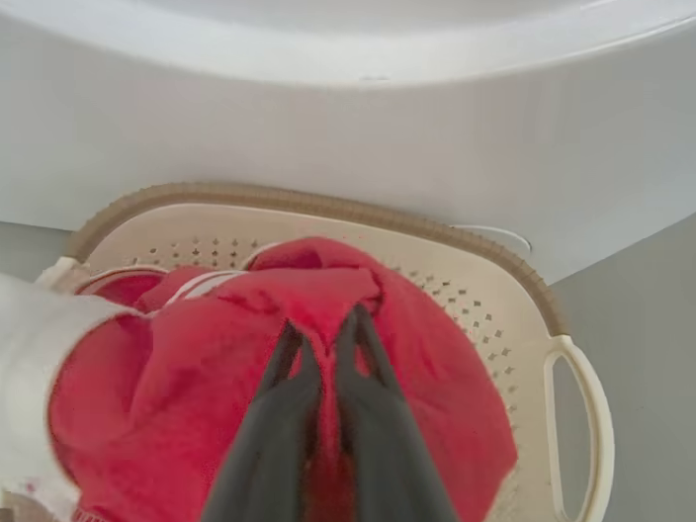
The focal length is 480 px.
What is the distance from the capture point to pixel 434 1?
0.20 meters

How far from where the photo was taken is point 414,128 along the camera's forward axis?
0.866ft

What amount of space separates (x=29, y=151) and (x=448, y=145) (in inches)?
9.84

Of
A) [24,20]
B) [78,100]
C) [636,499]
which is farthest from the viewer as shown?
[636,499]

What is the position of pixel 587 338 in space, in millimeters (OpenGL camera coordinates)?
(247, -81, -503)

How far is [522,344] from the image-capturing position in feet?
0.96

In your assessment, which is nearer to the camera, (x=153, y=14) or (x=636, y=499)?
(x=153, y=14)

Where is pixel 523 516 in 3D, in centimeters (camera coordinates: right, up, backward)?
(9.2, -13.4, -25.0)

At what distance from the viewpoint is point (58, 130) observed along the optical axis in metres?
0.26

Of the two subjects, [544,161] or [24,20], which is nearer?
[24,20]

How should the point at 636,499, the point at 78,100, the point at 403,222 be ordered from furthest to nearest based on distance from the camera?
1. the point at 636,499
2. the point at 403,222
3. the point at 78,100

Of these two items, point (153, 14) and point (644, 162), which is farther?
point (644, 162)

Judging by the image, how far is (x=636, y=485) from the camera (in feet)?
1.55

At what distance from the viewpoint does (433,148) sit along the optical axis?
11.04 inches

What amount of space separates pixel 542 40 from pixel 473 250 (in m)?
0.14

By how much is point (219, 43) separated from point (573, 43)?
154 mm

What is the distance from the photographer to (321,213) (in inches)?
11.96

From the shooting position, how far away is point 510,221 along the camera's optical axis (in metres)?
0.36

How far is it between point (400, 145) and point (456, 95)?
4.7cm

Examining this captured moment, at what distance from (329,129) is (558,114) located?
11.8cm

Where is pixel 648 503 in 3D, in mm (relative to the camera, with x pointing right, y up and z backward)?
(295, -239, -470)

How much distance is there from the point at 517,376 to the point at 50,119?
302 millimetres

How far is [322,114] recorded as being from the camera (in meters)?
0.25
